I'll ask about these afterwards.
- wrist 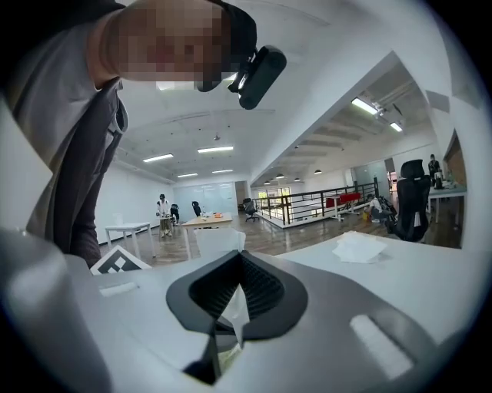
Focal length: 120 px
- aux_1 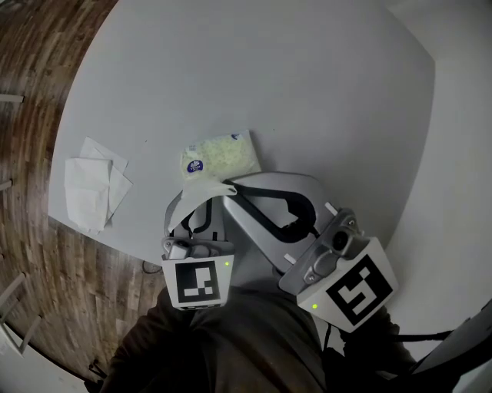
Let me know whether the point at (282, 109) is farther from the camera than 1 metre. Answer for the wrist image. yes
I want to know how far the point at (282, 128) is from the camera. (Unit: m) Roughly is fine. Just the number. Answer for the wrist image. 2.6
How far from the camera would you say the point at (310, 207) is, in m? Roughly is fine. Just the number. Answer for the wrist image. 3.9
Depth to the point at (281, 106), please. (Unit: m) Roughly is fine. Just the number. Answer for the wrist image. 2.4
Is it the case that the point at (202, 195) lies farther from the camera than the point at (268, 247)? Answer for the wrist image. yes
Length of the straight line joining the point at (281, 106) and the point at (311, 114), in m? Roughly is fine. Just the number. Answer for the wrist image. 1.2
